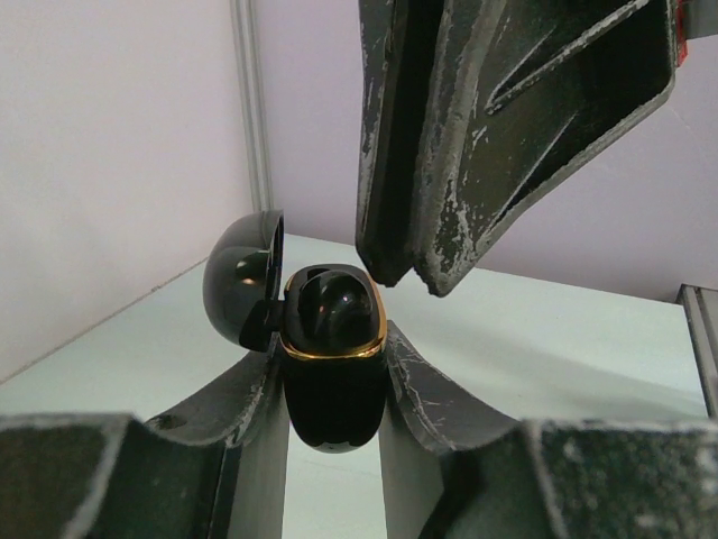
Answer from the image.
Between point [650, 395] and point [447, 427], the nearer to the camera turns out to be point [447, 427].
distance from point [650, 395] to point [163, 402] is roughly 51 centimetres
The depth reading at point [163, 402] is 50 centimetres.
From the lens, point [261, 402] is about 8 centimetres away.
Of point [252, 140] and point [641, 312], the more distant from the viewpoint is point [252, 140].
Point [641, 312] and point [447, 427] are 69 centimetres apart.
